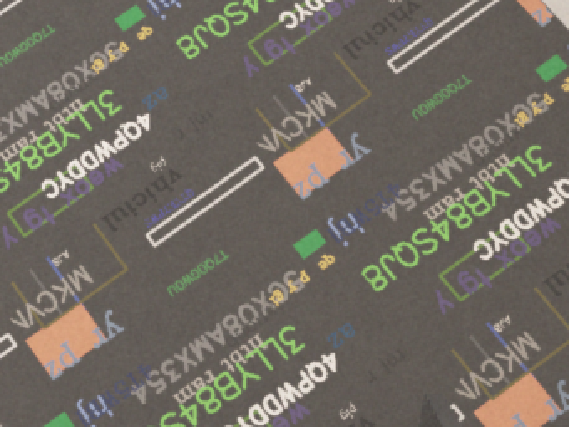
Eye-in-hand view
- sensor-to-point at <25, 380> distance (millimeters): 209
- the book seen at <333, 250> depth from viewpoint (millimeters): 225
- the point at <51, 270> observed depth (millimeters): 217
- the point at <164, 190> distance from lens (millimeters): 225
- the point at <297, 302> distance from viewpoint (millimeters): 221
